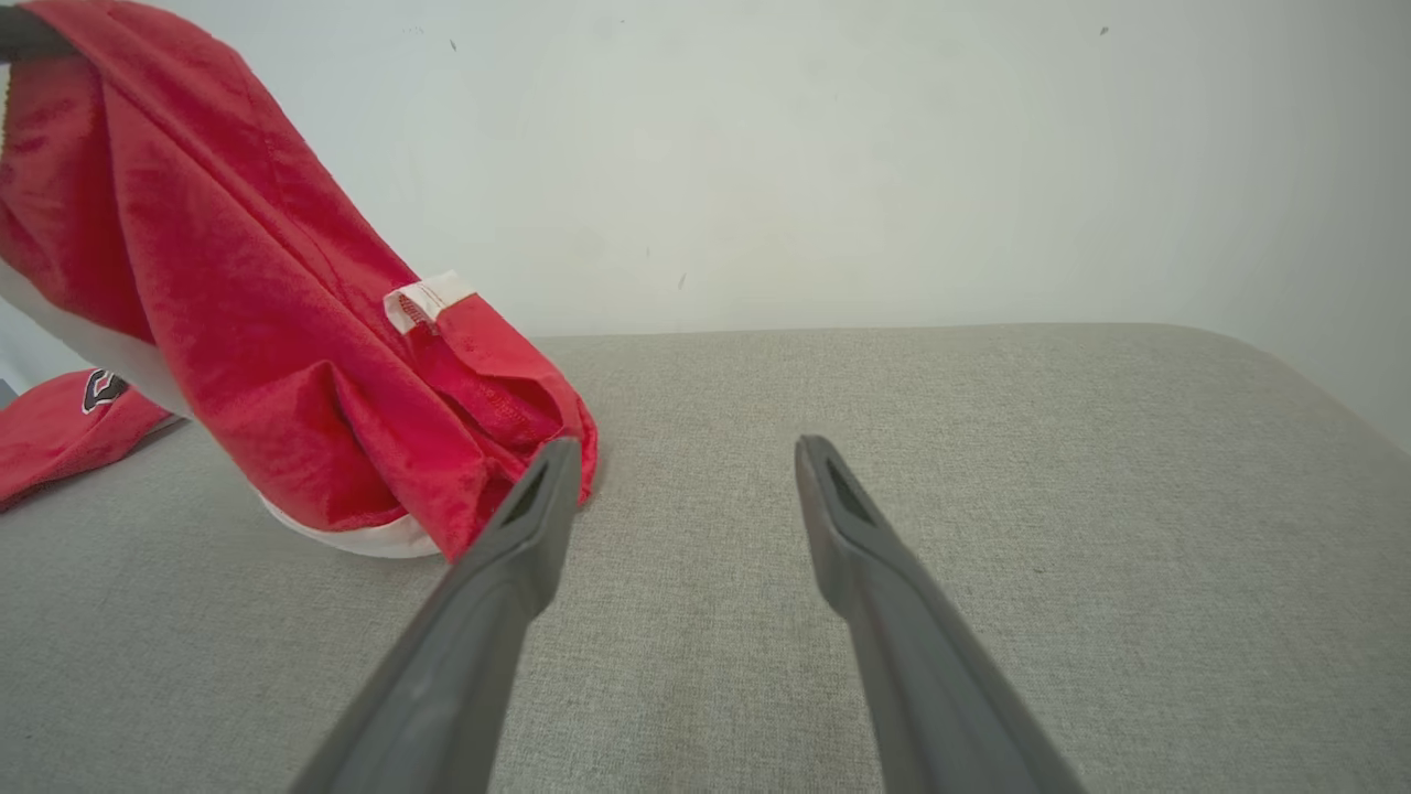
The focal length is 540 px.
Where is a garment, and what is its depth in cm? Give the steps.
Pixel: (275, 332)
Edge pixels: (170, 411), (344, 193)
Apparent size = sqrt((344 - 170)^2 + (411 - 193)^2) = 279 px
Actual size ≈ 11.5 cm
Depth = focal length * actual size / apparent size = 540 * 11.5 / 279 = 22.3 cm
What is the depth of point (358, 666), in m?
0.227
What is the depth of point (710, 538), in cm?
26.0
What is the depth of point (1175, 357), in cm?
37.2
